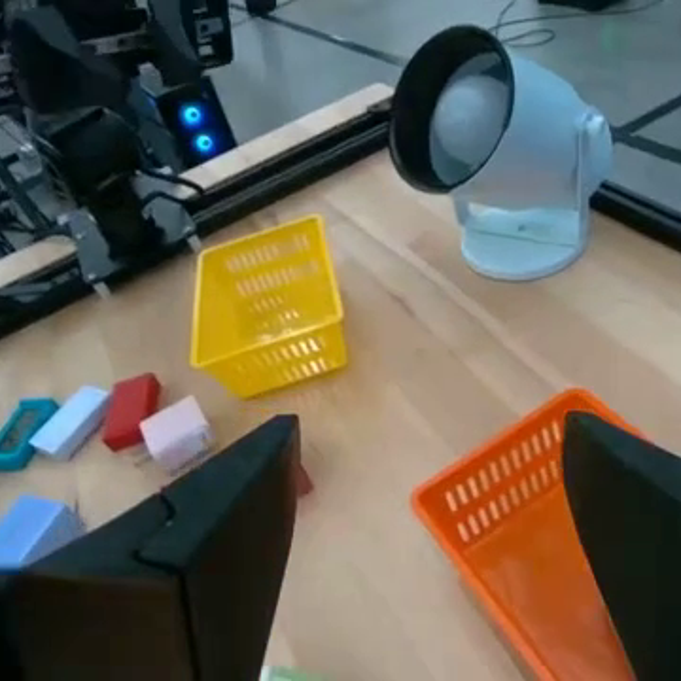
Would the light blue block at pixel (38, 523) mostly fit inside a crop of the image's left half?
yes
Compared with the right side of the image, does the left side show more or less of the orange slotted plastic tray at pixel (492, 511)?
less
